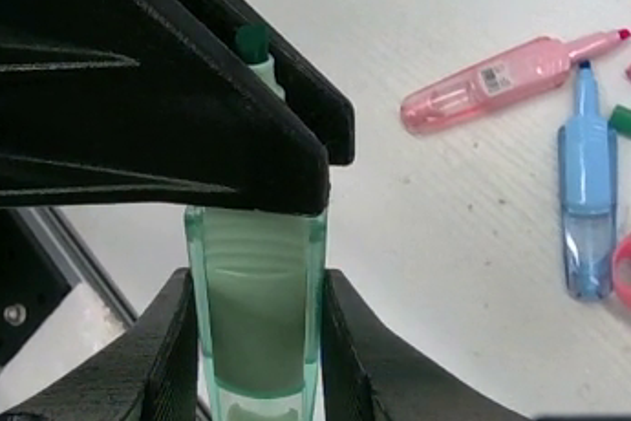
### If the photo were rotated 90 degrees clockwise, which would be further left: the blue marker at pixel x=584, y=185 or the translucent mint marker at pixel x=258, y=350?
The translucent mint marker

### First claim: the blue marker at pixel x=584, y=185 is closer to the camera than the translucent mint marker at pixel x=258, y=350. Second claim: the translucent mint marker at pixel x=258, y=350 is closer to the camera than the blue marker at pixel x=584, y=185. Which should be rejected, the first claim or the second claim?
The first claim

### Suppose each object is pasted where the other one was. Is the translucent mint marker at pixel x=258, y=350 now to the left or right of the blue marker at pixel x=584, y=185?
Right

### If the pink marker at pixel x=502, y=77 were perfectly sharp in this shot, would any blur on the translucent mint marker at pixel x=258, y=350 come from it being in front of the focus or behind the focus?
In front of the focus

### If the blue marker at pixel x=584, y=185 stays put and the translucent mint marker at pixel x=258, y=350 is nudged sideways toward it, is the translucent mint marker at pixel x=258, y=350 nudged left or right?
Right

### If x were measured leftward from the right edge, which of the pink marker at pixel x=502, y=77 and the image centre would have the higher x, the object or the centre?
The centre

